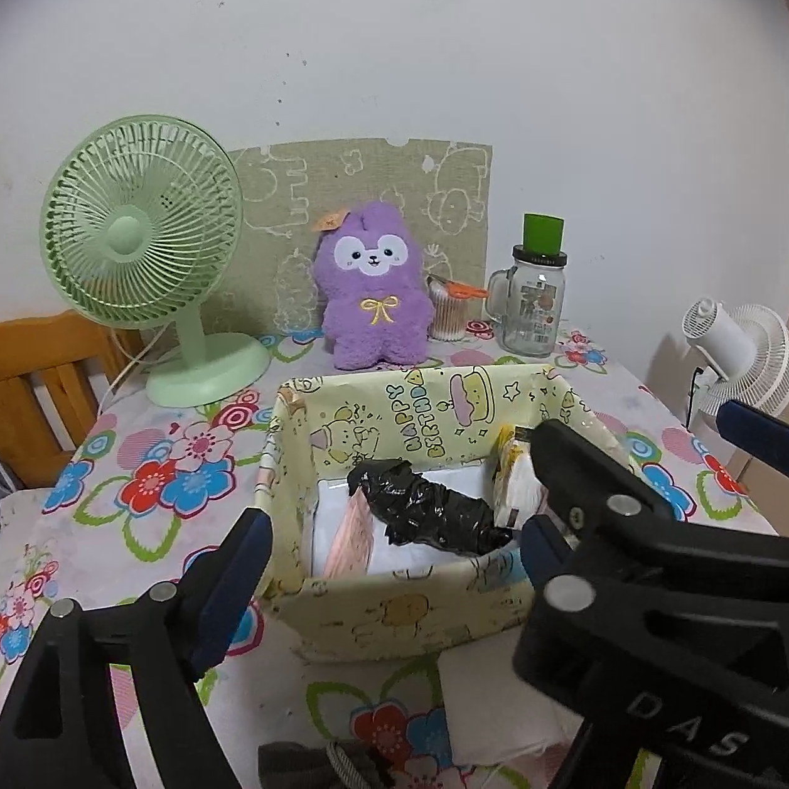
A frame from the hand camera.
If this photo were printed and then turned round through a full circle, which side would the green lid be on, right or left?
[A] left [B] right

[B] right

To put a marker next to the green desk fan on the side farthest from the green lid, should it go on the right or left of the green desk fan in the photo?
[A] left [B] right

[A] left

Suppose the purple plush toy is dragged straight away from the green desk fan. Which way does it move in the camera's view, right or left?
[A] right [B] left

[A] right

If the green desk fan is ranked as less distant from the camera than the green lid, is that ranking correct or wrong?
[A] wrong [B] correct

[B] correct

